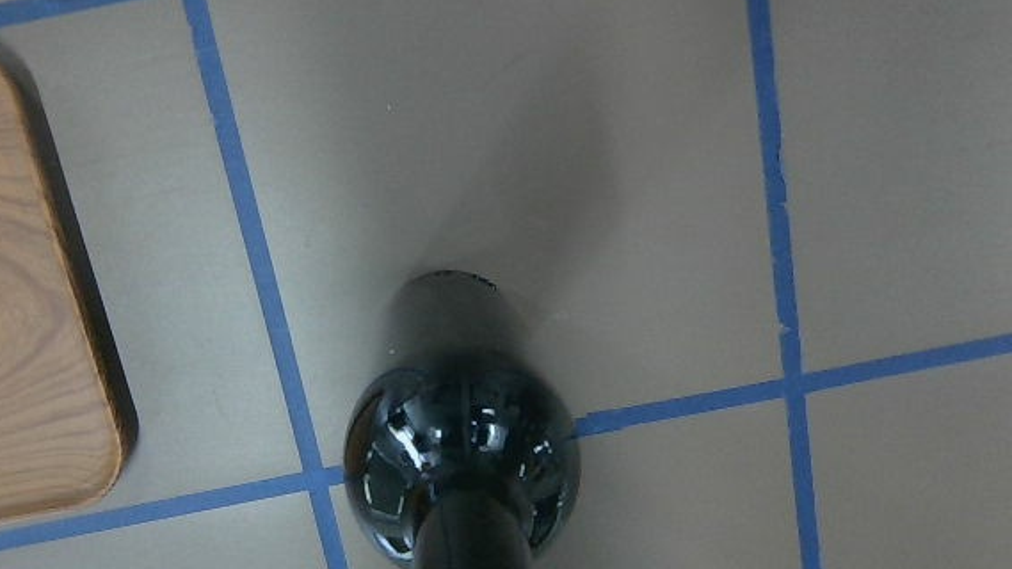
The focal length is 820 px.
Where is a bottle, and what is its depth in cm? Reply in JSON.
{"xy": [461, 450], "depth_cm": 22.5}
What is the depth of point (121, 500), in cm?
41.3
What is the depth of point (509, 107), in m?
0.372
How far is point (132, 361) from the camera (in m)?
0.396
